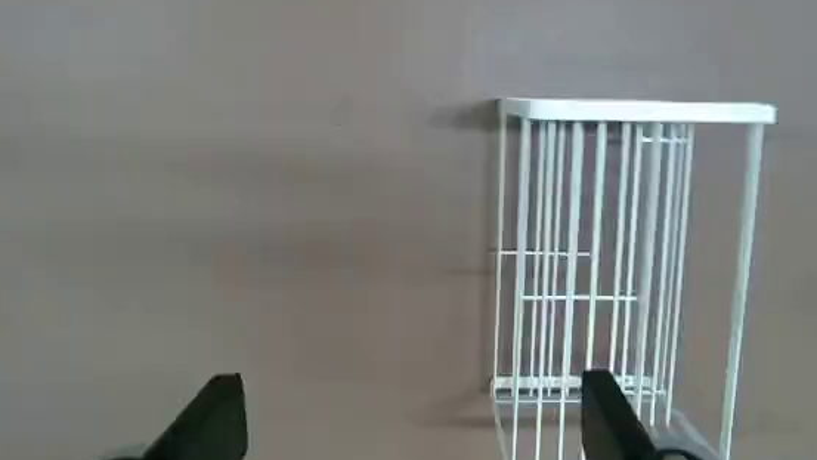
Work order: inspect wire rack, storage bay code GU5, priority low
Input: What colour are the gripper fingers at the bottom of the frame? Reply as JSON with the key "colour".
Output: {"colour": "black"}
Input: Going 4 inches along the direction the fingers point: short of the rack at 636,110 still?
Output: yes
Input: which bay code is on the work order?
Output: GU5
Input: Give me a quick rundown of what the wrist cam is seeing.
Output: A white wire rack or cage-like frame stands on the right side against a plain brownish-grey background. Two dark gripper fingers poke in from the bottom edge, and the one on the right overlaps the lower part of the frame. The left side is otherwise empty.
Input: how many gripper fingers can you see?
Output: Two fingers
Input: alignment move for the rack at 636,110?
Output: 5.4 inches right, 2.8 inches up
